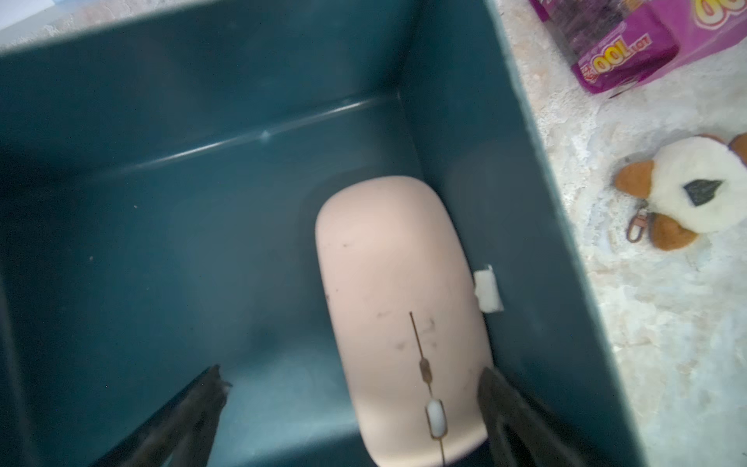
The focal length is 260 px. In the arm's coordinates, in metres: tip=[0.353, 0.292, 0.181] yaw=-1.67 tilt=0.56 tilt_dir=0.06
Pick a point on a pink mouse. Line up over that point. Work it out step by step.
Pink mouse: at (400, 316)
Spot straight below the gripper: (360, 376)
Offset right in the picture: about 0.016 m
Offset up in the picture: about 0.022 m
Picture right, in the arm's axes = (cos(yaw), sin(yaw)) = (cos(-1.67), sin(-1.67)) = (-0.099, -0.995)
Picture up, in the arm's axes = (-sin(yaw), cos(yaw)) = (0.995, -0.099)
Move = offset right * picture right + offset up * picture up = 0.016 * (-0.099, -0.995) + 0.022 * (0.995, -0.099) = (0.020, -0.018) m
New position = tip + move = (0.353, 0.292) + (0.020, -0.018) = (0.373, 0.274) m
Length of the move = sqrt(0.020^2 + (-0.018)^2) = 0.027 m
Lined up before moving (within 0.02 m)? 0.027 >= 0.02, so no
